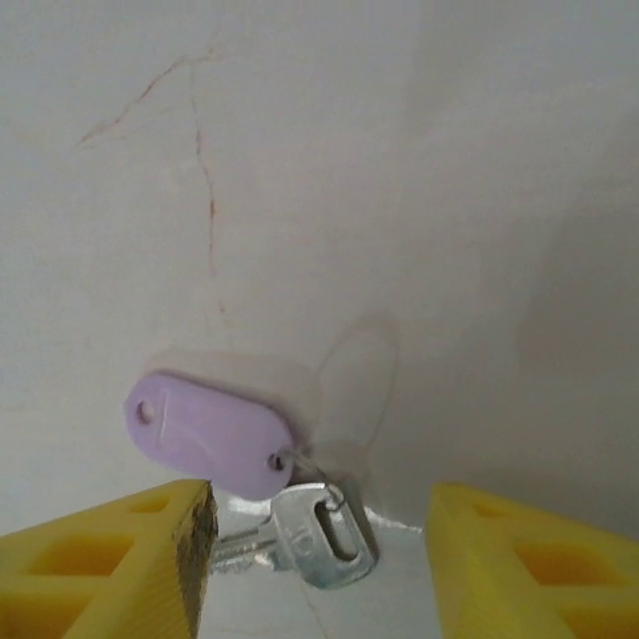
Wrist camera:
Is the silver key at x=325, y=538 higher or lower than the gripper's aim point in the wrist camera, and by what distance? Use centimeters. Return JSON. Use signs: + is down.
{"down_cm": 2.4}
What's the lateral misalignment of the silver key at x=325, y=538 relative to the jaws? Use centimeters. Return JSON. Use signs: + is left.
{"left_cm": -0.1}
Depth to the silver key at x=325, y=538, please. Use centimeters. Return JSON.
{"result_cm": 11.6}
